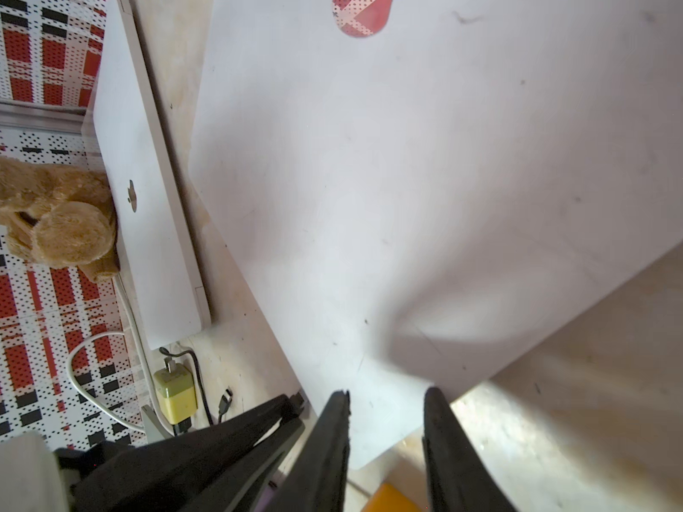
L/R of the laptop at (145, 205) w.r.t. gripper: Left.
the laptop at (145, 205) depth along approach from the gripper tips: 21.1 centimetres.
